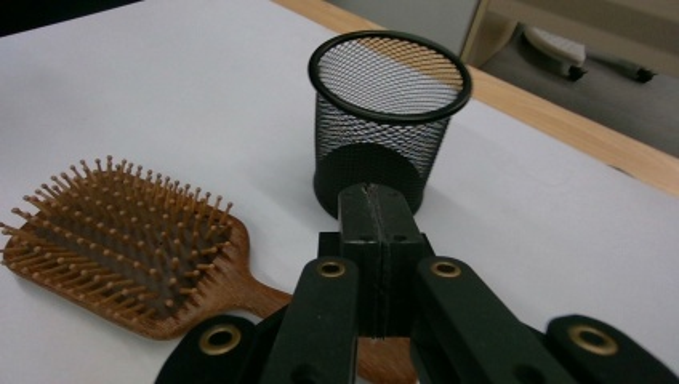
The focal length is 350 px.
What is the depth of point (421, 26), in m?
1.406
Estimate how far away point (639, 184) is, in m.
0.290
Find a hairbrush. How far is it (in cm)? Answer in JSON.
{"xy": [128, 244], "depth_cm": 19.4}
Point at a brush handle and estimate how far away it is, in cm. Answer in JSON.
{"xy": [385, 365], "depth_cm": 17.2}
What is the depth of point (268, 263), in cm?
21.7
